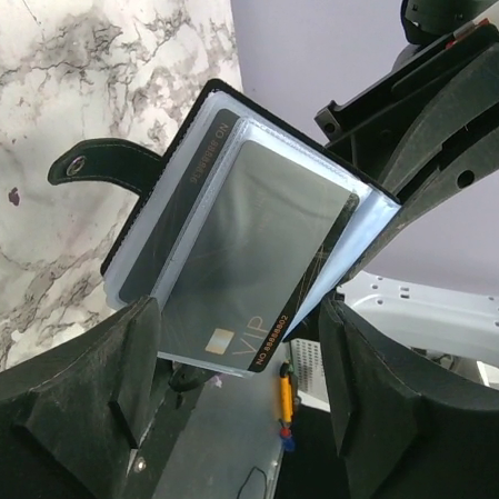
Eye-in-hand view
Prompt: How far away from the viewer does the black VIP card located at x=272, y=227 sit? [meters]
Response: 0.161 m

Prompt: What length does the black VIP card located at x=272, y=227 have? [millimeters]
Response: 84 mm

